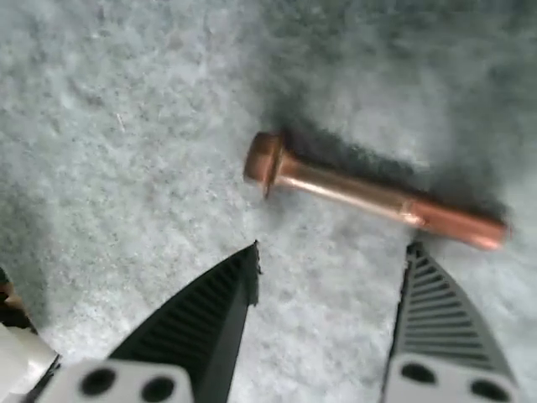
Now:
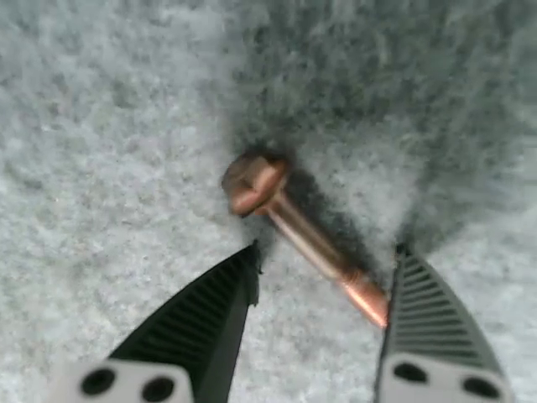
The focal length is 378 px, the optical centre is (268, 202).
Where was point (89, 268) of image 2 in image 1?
[158, 187]
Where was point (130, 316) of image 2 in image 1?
[201, 233]
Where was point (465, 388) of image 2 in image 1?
on the gripper
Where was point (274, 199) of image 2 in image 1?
moved
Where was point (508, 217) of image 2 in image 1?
out of view
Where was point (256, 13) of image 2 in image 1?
out of view
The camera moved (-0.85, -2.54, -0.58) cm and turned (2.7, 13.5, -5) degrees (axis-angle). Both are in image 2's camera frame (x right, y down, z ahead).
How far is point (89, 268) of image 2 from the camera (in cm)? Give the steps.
Same point in image 1: (158, 187)
Lens distortion: small
Without the rotation = (158, 187) rotated by (-2.7, -13.5, 5) degrees = (54, 190)
Disparity in y = 190 - 268 = -78 px
Pixels from centre = 190 - 202 = -12 px
Depth = (focal length * move down - pixels from centre * move ahead) / disparity = (378 * (-2.54) - (-12) * (-0.58)) / (-78) = (-960.12 - 6.96) / (-78) = -967.08 / (-78) = 12.4 cm
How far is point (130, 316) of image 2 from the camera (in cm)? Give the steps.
Same point in image 1: (201, 233)
Lens distortion: small
Without the rotation = (201, 233) rotated by (-2.7, -13.5, 5) degrees = (99, 244)
Disparity in y = 244 - 316 = -72 px
Pixels from centre = 244 - 202 = 42 px
Depth = (focal length * move down - pixels from centre * move ahead) / disparity = (378 * (-2.54) - 42 * (-0.58)) / (-72) = (-960.12 - (-24.36)) / (-72) = -935.76 / (-72) = 13.0 cm
